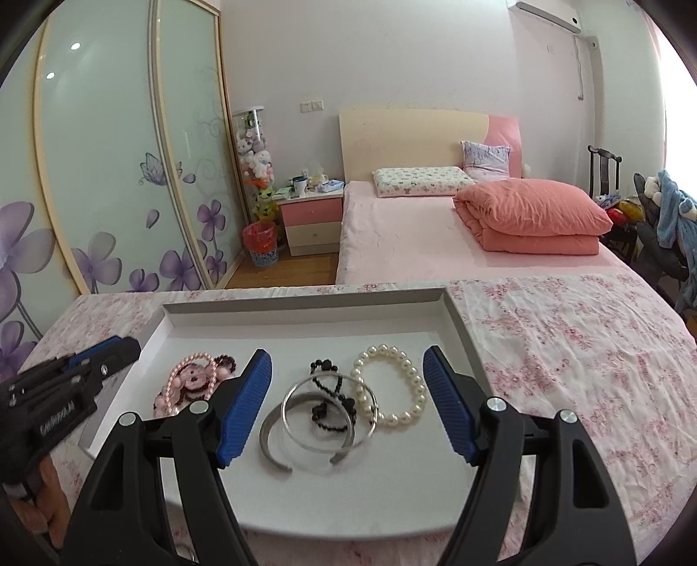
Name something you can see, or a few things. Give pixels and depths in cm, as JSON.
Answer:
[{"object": "tray", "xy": [457, 324], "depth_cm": 22.1}]

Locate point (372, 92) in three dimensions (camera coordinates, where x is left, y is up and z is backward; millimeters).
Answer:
(-185, 1435, -1652)

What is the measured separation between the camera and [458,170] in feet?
5.68

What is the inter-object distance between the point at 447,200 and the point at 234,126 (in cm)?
165.9

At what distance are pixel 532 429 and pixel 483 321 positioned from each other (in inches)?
8.29

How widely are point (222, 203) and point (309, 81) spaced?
1.15 meters

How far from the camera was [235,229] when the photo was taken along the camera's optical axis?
197.8cm

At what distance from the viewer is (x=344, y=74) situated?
1574 millimetres

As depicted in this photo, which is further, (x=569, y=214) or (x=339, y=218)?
(x=339, y=218)

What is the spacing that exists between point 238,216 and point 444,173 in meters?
1.62

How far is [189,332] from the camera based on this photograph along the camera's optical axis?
0.27 metres

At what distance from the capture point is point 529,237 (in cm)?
88.5

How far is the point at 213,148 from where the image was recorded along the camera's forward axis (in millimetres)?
1589

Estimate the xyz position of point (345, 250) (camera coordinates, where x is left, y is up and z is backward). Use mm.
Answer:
(10, 132, -1108)

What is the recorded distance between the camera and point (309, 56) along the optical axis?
58.49 inches

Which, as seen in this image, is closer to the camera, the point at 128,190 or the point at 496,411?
the point at 496,411

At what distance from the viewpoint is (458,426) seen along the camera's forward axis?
0.07m

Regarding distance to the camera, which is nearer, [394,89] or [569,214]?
[569,214]
